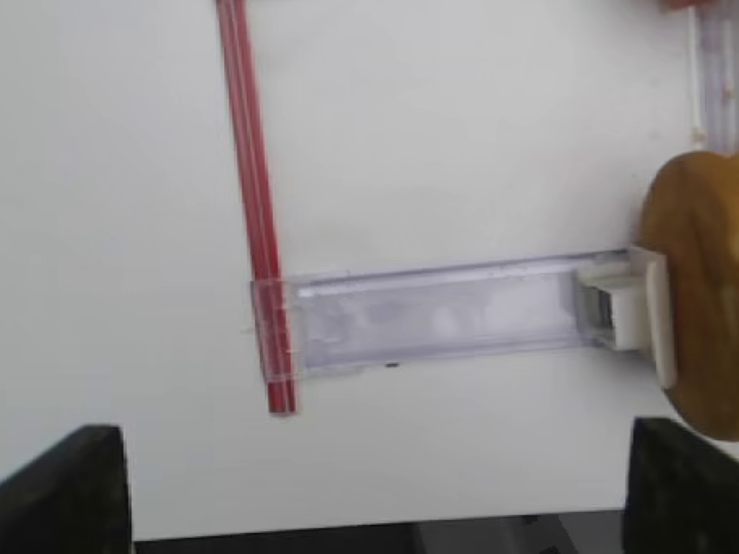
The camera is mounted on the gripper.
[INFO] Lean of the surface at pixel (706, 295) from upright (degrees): 6
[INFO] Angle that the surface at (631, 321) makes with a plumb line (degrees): 66
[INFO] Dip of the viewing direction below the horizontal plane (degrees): 82
